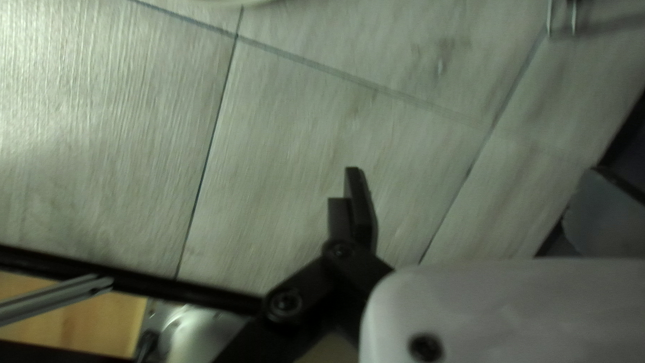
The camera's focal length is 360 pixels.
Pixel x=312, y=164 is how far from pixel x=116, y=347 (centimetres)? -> 38.2 centimetres
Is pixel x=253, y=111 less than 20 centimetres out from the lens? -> no
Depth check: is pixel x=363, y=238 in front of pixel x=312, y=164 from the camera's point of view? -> yes
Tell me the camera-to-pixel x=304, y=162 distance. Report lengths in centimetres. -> 42.1 centimetres
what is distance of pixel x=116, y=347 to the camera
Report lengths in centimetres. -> 50.4 centimetres
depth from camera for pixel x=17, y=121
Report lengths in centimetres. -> 36.8 centimetres
